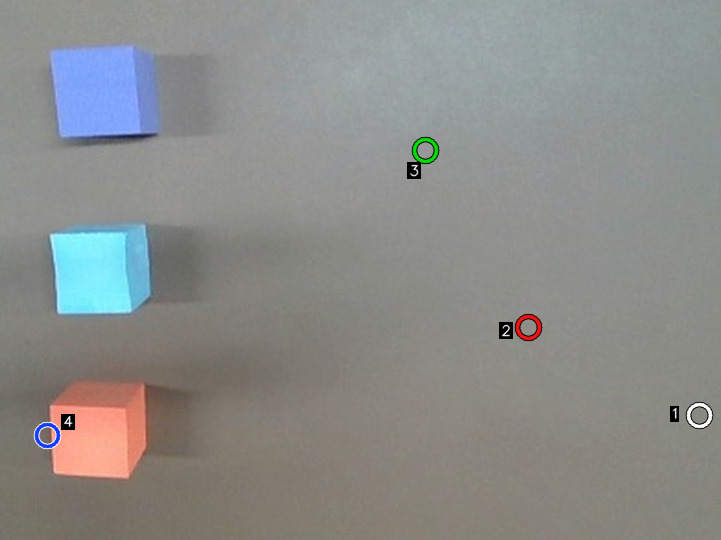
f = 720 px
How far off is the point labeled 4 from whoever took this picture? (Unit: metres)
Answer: The camera sees the point labeled 4 at a depth of 0.599 meters.
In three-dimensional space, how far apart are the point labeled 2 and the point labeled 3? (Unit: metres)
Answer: The point labeled 2 and the point labeled 3 are 0.166 meters apart.
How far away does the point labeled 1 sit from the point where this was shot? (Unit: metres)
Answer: The range from the camera to the point labeled 1 is 0.614 meters.
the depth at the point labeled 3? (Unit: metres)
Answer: The point labeled 3 appears at a camera distance of 0.563 meters.
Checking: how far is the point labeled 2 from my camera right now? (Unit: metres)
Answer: The z-distance from the camera to the point labeled 2 is 0.594 meters.
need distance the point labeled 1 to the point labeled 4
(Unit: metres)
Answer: The actual distance between the point labeled 1 and the point labeled 4 is close to 0.557 meters.
